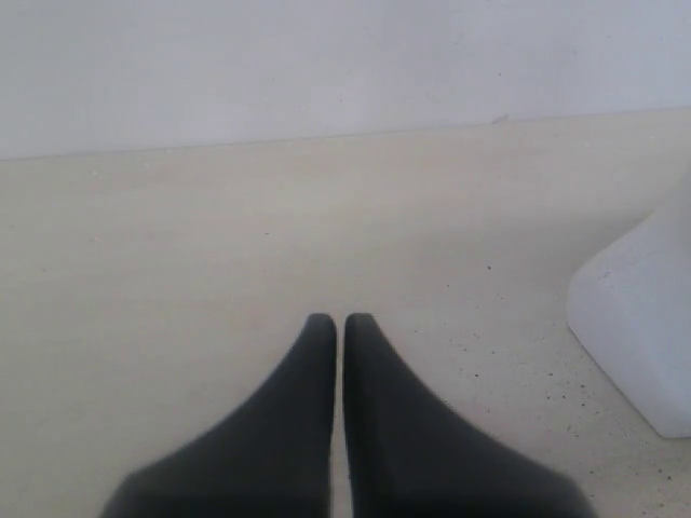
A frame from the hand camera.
I want the one farther from the camera, pixel (443, 118) or pixel (77, 26).
pixel (443, 118)
what is distance of pixel (111, 273) to the camera
In millimetres, please.
approximately 457mm
Depth estimate for pixel (124, 128), please. In millimetres, please.
approximately 642mm
